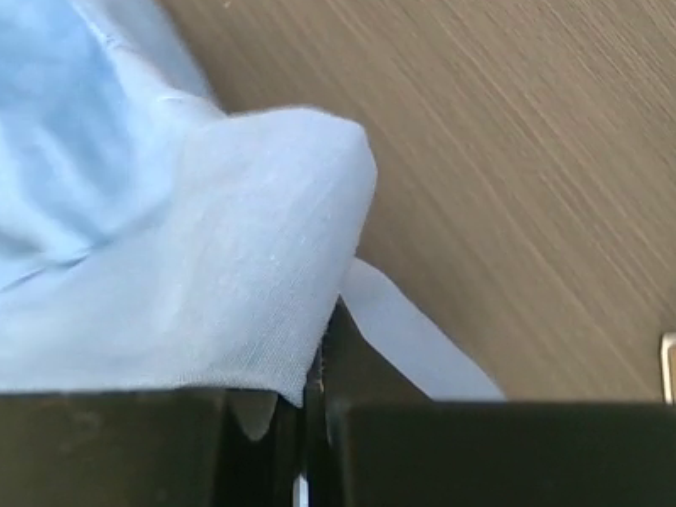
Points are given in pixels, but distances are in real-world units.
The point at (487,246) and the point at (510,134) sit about 7 cm from each other.
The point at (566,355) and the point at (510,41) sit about 20 cm from each other.
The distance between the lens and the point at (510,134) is 41 cm.
